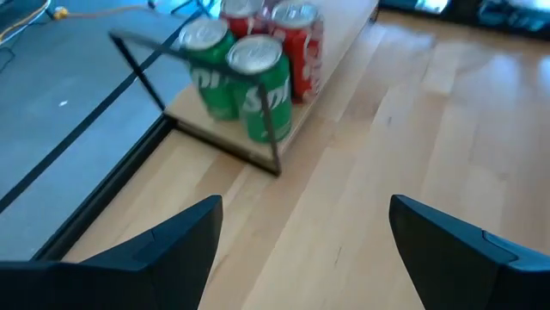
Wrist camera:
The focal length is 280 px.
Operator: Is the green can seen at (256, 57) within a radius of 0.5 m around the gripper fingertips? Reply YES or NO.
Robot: YES
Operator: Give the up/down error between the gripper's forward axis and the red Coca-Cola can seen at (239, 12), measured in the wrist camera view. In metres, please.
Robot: I'd say 0.104 m up.
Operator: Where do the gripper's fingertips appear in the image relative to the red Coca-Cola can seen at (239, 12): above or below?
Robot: The gripper's fingertips appear below the red Coca-Cola can seen at (239, 12) in the image.
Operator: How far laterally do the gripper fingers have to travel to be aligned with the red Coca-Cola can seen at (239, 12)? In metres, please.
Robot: Close to 0.056 m left.
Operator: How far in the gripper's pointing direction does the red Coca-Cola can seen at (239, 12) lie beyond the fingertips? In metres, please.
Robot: Estimated 0.263 m.
